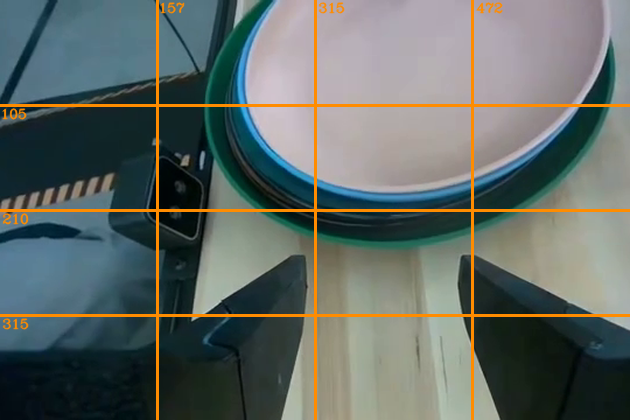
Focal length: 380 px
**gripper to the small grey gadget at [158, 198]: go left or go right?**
left

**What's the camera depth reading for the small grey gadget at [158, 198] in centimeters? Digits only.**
21.2

